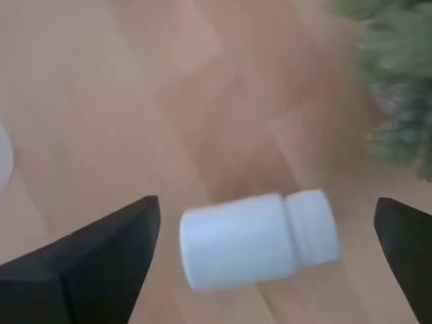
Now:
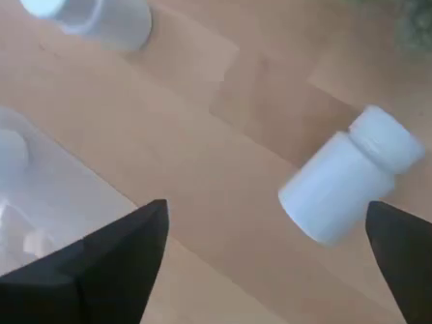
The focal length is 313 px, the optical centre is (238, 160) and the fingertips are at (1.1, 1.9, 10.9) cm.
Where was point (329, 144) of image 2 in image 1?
[259, 198]
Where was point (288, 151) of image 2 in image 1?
[213, 181]
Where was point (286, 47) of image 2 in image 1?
[266, 83]
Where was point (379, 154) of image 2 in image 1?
[301, 238]
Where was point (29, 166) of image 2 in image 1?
out of view
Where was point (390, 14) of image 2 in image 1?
[369, 113]
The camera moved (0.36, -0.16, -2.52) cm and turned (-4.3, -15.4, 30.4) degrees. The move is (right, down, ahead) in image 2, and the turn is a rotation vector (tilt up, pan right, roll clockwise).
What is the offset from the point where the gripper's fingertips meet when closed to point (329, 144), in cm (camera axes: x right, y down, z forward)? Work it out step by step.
Same point in image 1: (259, 198)
Lens distortion: small
Without the rotation = (259, 198) rotated by (4.3, 15.4, -30.4) degrees = (354, 137)
Parallax in x = 354 - 329 = 25 px
Pixels from centre = 354 - 238 = 116 px
Depth = (focal length * move right - pixels from centre * move ahead) / parallax = (313 * 0.36 - 116 * (-2.52)) / 25 = (112.68 - (-292.32)) / 25 = 405 / 25 = 16.2 cm
Right of the camera = (x - centre x) * depth / focal length = (329 - 238) * 16.2 / 313 = 4.7 cm
Down from the camera = (y - centre y) * depth / focal length = (144 - 160) * 16.2 / 313 = -0.8 cm
Offset = (right, down, depth) - fingertips = (4.7, -0.8, 16.2) - (1.1, 1.9, 10.9) = (3.6, -2.7, 5.3) cm
Between the fingers? no
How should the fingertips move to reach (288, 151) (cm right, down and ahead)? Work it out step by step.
Same point in image 1: (213, 181)
Lens distortion: small
Without the rotation = (213, 181) rotated by (4.3, 15.4, -30.4) degrees = (302, 146)
Parallax in x = 302 - 288 = 14 px
Pixels from centre = 302 - 238 = 64 px
Depth = (focal length * move right - pixels from centre * move ahead) / parallax = (313 * 0.36 - 64 * (-2.52)) / 14 = (112.68 - (-161.28)) / 14 = 273.96 / 14 = 19.6 cm
Right of the camera = (x - centre x) * depth / focal length = (288 - 238) * 19.6 / 313 = 3.1 cm
Down from the camera = (y - centre y) * depth / focal length = (151 - 160) * 19.6 / 313 = -0.6 cm
Offset = (right, down, depth) - fingertips = (3.1, -0.6, 19.6) - (1.1, 1.9, 10.9) = (2.0, -2.5, 8.7) cm
Between the fingers? no
